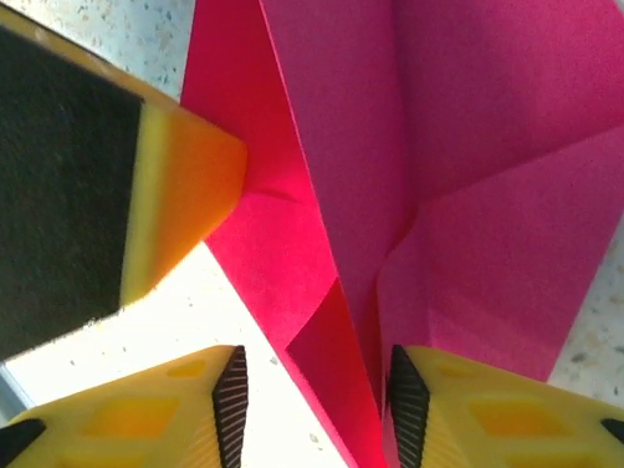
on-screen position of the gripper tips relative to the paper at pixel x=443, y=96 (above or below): below
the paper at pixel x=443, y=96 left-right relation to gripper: right
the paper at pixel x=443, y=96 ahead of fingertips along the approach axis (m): 0.04
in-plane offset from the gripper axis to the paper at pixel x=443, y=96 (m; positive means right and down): (0.03, -0.04)
